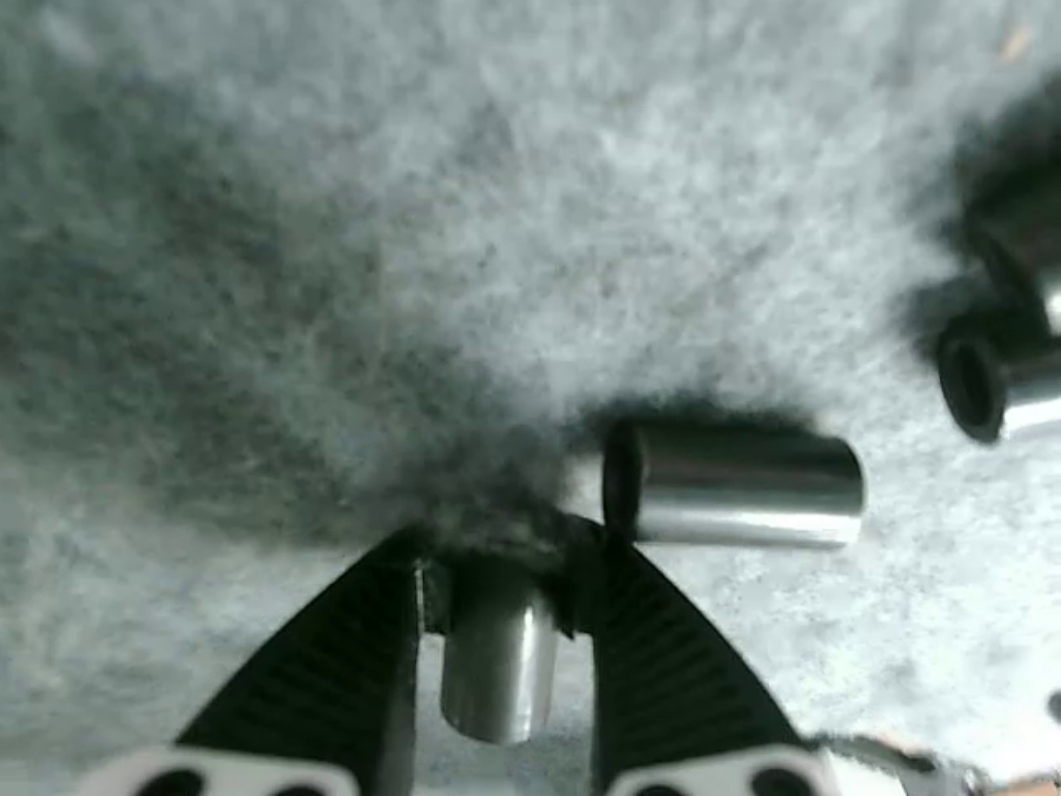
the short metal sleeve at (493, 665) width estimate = 0.017 m
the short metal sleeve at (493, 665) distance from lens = 0.110 m
